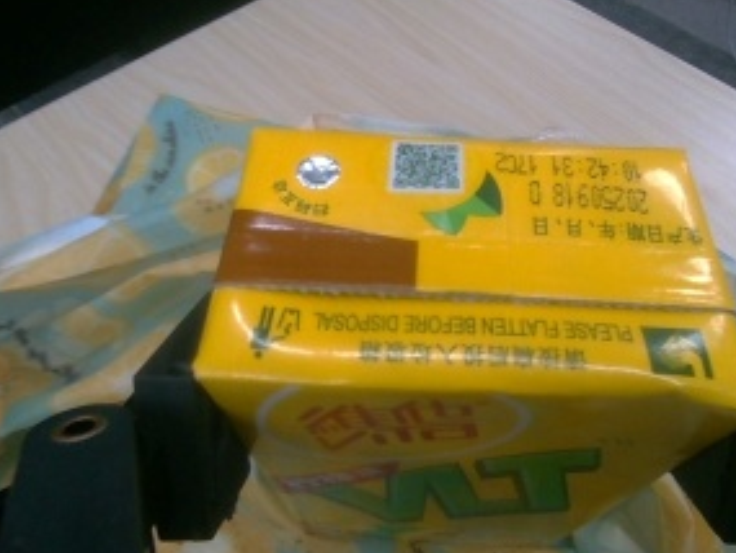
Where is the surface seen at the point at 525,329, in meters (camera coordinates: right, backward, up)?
(0.019, -0.067, -0.006)

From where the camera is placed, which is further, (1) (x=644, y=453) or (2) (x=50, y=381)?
(2) (x=50, y=381)

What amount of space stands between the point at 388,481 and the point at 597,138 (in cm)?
26.5

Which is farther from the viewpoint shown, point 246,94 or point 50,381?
point 246,94

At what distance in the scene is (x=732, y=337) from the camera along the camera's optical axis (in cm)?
6.7

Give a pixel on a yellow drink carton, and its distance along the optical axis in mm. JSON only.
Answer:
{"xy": [466, 337], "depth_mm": 67}

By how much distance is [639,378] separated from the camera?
0.064 m

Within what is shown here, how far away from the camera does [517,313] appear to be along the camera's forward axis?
68 millimetres

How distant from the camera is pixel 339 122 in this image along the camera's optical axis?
0.316 meters

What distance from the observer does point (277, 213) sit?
0.253ft

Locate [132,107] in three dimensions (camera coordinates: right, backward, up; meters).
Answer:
(-0.136, -0.329, 0.098)

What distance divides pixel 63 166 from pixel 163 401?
0.286m

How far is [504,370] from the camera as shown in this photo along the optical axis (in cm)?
6.5

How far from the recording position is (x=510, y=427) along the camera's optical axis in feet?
0.236

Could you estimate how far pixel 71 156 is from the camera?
0.310 metres

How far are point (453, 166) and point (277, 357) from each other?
0.037 m
